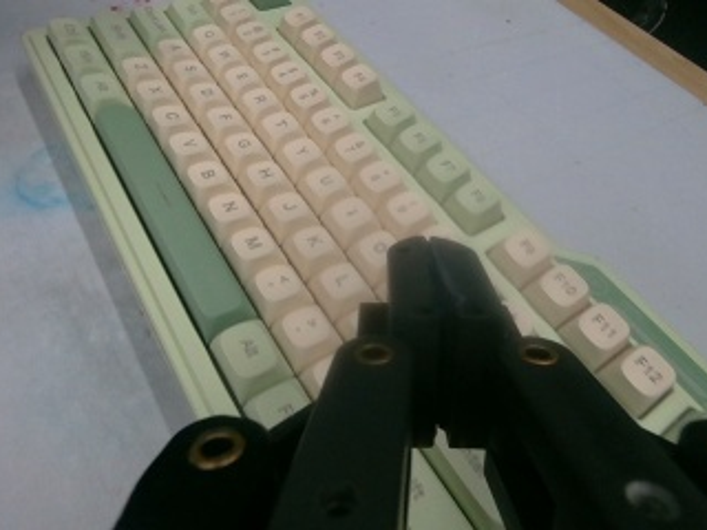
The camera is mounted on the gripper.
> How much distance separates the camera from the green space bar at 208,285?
15.6 centimetres
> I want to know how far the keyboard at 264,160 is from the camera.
19.4 centimetres
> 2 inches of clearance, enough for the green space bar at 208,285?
yes
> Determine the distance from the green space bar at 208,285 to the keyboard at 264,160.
6.3 centimetres
